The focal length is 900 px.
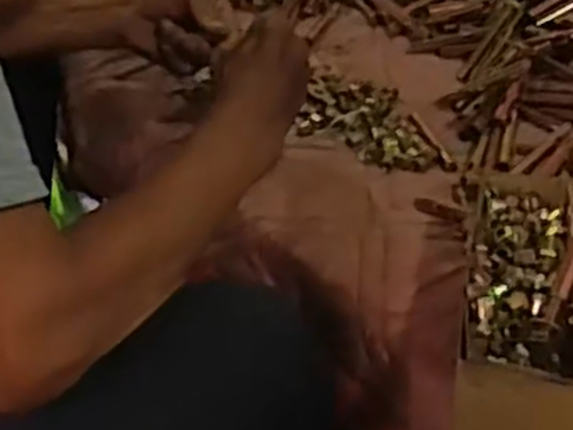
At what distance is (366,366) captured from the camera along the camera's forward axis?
616mm

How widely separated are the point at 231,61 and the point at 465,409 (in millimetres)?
305

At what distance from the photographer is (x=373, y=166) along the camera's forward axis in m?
0.759

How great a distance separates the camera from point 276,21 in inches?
26.37

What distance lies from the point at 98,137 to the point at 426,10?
1.211ft

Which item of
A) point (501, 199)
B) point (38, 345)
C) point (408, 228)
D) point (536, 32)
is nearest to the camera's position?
point (38, 345)

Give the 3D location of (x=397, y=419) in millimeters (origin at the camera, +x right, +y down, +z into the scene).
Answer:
(71, 132, 580)

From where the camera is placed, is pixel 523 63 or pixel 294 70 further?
pixel 523 63

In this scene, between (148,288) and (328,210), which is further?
(328,210)

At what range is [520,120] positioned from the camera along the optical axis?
0.804m

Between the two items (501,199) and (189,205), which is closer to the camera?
(189,205)

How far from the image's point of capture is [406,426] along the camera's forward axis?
1.877 ft

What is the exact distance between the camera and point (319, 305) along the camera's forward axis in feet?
2.152

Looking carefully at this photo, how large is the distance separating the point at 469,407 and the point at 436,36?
0.513 m

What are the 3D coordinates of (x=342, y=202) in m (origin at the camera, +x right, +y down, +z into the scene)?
(0.045, -0.010, 0.722)

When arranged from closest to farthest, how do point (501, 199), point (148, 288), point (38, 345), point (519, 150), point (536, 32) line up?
1. point (38, 345)
2. point (148, 288)
3. point (501, 199)
4. point (519, 150)
5. point (536, 32)

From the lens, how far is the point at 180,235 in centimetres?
54.8

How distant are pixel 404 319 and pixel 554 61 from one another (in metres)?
0.361

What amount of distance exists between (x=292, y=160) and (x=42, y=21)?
0.850ft

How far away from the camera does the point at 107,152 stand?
0.847m

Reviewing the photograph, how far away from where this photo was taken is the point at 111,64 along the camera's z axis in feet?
2.947

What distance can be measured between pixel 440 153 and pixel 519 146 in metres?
0.078

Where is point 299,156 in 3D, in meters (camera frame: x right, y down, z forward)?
(0.011, -0.050, 0.771)
